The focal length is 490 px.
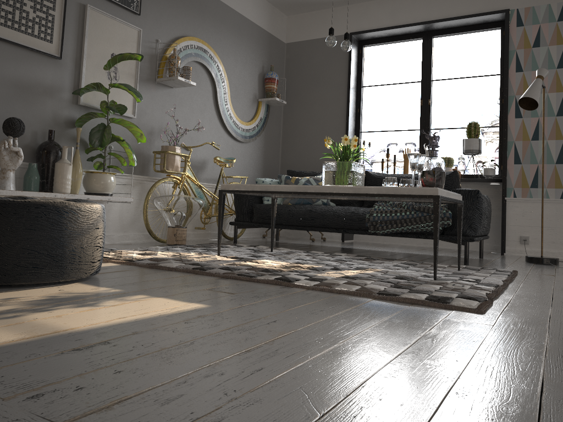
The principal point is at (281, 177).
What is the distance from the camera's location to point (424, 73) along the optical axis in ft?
19.2

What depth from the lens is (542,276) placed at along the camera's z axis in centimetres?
319

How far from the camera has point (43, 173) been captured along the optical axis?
11.1 feet

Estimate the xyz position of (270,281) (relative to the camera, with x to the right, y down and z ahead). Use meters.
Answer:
(-0.05, 0.48, 2.27)

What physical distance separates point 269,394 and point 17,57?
3.29m

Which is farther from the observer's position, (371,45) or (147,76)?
(371,45)

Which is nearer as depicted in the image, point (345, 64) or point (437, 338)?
point (437, 338)

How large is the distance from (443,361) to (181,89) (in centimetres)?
411

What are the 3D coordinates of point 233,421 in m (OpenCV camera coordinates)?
(-0.08, 0.39, 0.79)

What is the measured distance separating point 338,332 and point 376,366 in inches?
12.2

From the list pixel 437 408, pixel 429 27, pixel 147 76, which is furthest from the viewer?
pixel 429 27

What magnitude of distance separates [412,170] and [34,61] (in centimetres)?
273

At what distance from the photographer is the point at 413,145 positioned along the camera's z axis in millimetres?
36788

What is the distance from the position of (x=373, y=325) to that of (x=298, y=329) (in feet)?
0.85

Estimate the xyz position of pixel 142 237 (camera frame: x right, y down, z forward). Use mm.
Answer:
(-1250, 532, 4363)

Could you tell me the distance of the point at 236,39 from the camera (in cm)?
562

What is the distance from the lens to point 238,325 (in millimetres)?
1434

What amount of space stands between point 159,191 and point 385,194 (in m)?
2.53

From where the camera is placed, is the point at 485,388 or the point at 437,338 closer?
the point at 485,388

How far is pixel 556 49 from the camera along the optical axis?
4.99 metres

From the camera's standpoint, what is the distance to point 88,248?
2069 mm

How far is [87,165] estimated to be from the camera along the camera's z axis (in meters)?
3.87

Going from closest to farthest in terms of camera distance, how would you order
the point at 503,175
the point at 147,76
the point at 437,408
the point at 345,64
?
the point at 437,408 < the point at 147,76 < the point at 503,175 < the point at 345,64
